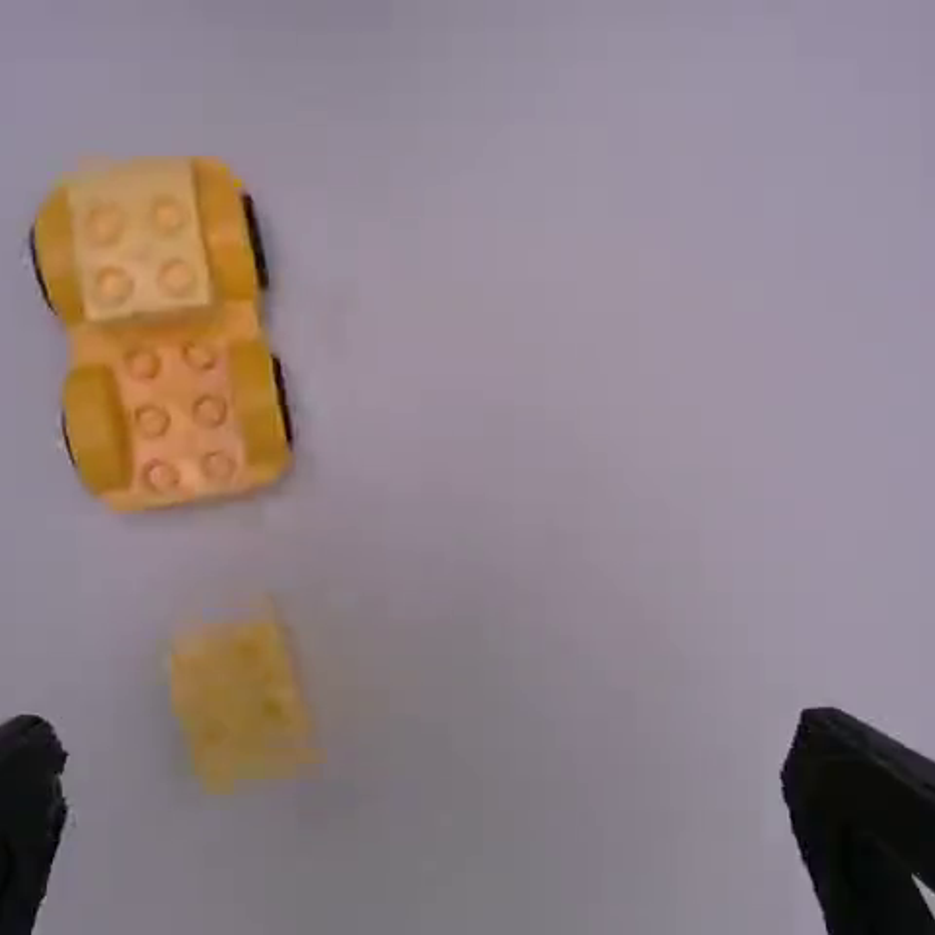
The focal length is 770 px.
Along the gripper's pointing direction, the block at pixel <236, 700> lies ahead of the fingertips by 0.090 metres.
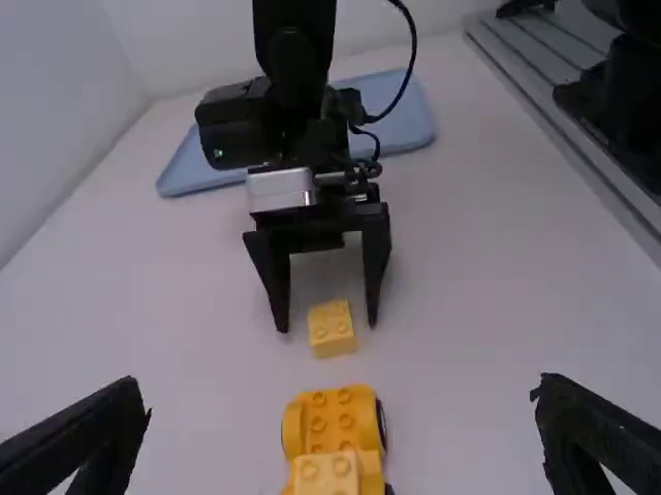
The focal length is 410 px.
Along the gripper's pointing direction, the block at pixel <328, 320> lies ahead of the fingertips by 0.175 metres.
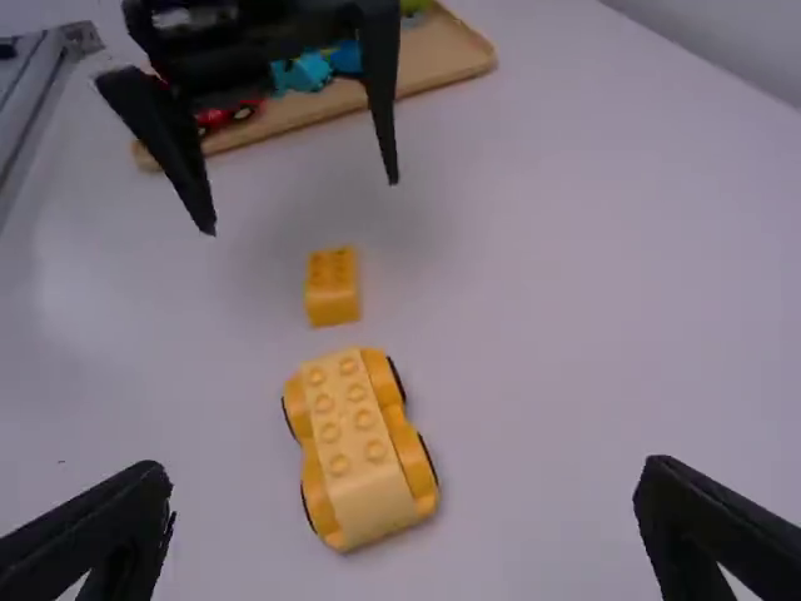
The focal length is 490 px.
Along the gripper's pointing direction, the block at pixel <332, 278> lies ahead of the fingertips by 0.215 metres.
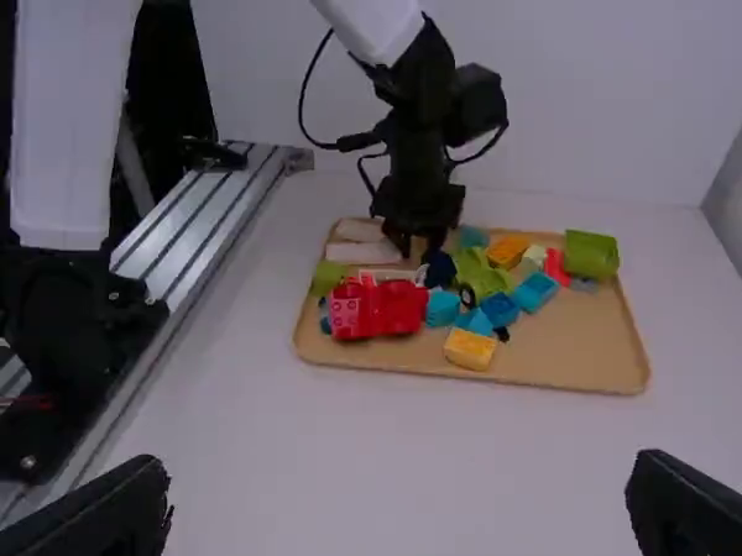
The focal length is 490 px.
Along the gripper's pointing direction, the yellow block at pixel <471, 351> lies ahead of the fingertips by 0.354 metres.
